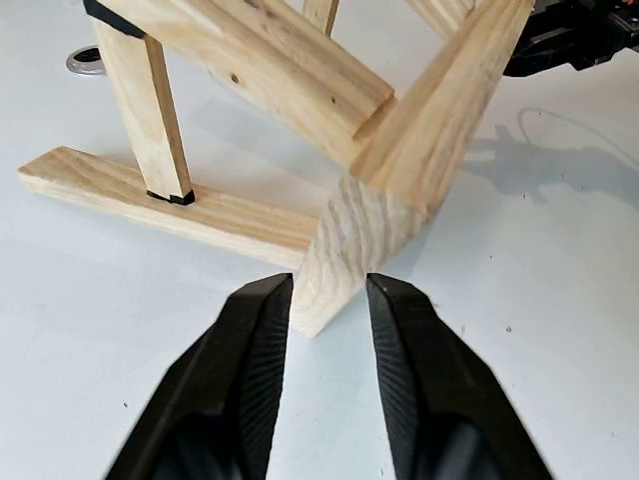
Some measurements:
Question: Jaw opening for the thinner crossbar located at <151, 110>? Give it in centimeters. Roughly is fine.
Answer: Roughly 3 cm.

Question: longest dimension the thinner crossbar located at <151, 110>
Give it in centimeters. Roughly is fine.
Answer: Around 9 cm long.

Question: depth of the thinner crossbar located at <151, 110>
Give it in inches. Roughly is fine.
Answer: Estimated at 6 in.

